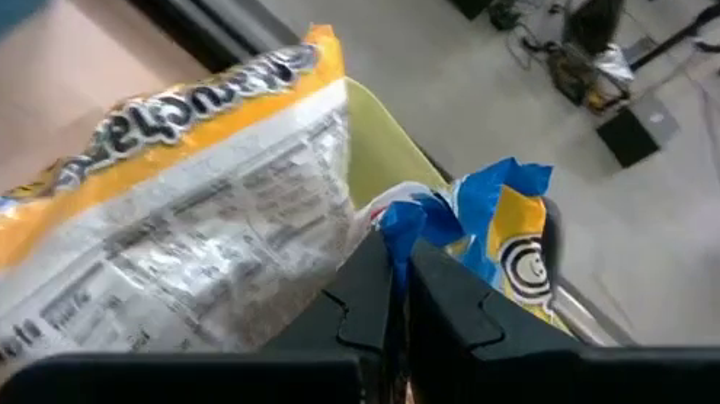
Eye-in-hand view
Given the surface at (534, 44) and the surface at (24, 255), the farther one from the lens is the surface at (534, 44).
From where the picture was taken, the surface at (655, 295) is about 2.21m away.
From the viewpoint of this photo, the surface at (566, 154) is 2.36m away.
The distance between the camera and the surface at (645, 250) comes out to 2.36m.
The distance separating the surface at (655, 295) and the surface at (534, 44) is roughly 1.46m.
